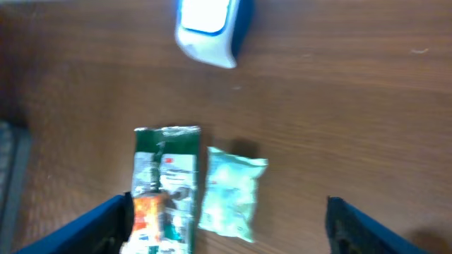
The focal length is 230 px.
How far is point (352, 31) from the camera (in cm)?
30.5
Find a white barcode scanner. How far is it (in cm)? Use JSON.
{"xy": [214, 20], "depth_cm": 30.8}
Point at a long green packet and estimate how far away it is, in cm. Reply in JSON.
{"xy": [167, 150], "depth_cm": 38.1}
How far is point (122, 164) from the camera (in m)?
0.43
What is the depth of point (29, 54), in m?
0.60
